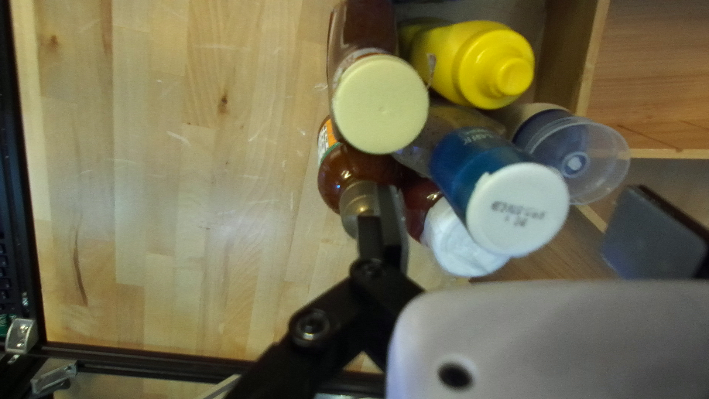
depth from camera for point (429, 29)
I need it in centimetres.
24cm
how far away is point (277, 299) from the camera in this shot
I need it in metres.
0.42m
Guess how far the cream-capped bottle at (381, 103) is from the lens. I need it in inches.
6in
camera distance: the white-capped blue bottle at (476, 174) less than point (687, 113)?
yes
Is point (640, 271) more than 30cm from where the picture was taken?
no
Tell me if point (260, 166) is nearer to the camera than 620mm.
yes
